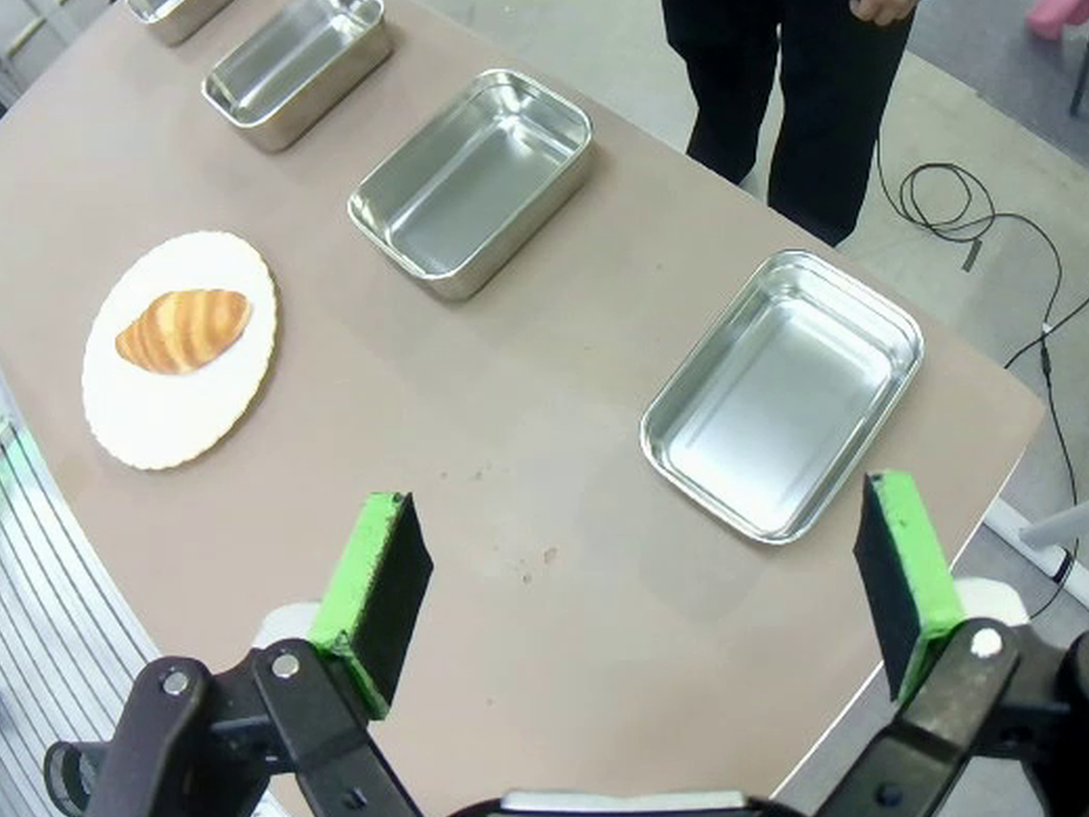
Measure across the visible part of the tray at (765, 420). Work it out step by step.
Physical span ≈ 18.3 cm
Edges: (704, 504), (861, 287)
Span in pixels = √((861 − 704)² + (504 − 287)²) = 268 px
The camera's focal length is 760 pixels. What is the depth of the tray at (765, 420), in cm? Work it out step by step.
Distance from the camera = focal length × physical span / span in pixels = 760 × 18.3 / 268 = 51.9 cm
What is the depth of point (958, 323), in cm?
148.6
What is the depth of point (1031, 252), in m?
1.533
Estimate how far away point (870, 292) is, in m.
0.500
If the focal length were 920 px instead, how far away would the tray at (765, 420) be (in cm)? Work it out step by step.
Distance from the camera = focal length × physical span / span in pixels = 920 × 18.3 / 268 = 62.8 cm
